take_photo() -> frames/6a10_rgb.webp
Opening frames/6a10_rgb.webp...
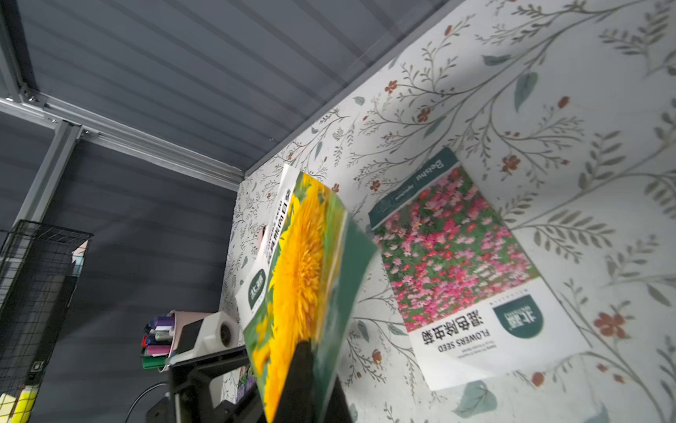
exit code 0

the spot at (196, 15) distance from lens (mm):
350
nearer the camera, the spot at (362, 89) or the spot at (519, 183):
spot at (519, 183)
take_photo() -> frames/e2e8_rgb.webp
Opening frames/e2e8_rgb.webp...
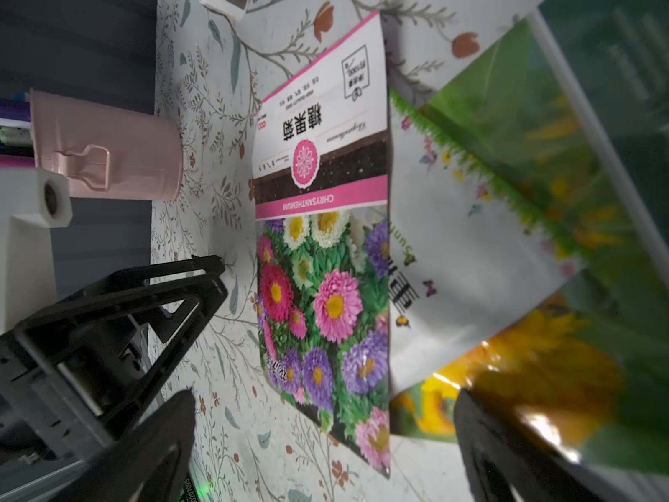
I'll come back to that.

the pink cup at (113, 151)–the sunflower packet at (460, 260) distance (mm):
306
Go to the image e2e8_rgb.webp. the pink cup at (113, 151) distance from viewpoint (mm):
254
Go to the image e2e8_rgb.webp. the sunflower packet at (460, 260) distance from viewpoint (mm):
101
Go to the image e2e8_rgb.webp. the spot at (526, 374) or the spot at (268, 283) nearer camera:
spot at (526, 374)
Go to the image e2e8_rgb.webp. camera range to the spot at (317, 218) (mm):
151
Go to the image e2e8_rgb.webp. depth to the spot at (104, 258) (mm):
451
